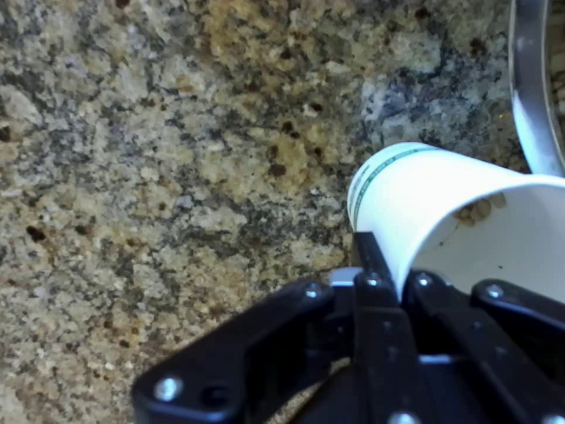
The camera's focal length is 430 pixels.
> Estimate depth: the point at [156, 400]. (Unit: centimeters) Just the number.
8.2
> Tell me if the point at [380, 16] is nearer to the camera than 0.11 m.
no
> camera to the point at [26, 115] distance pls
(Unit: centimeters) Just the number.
24.3
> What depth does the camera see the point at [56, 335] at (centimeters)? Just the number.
30.6
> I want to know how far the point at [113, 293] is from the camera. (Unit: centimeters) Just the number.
28.8
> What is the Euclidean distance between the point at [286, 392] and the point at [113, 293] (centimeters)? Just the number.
20.8
